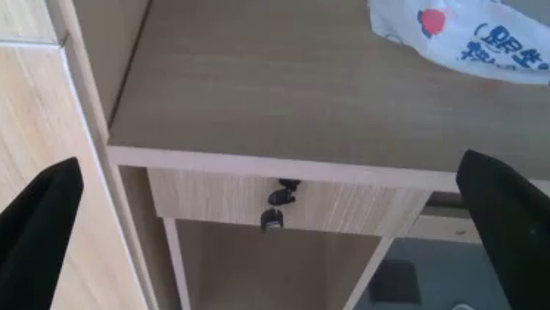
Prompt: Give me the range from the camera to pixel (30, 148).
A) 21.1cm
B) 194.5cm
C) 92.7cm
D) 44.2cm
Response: D

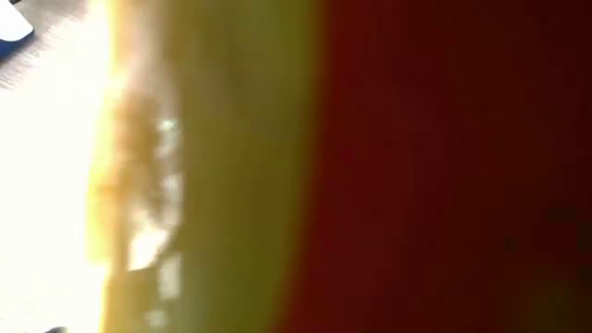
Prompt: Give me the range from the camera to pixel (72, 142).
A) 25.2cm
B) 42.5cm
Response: A

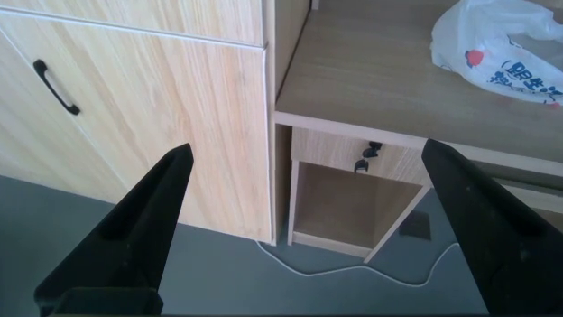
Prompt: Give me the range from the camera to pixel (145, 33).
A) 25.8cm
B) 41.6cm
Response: B

